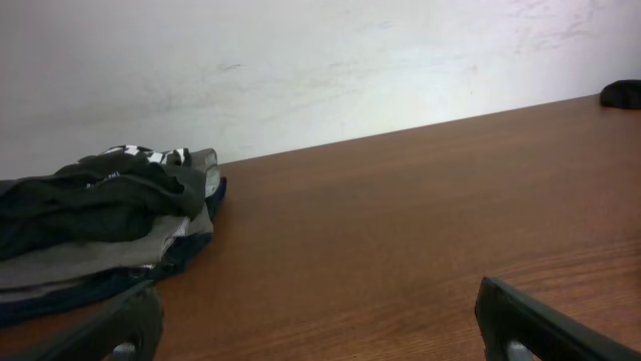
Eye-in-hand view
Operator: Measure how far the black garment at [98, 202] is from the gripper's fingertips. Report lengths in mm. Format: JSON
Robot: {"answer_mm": 340}
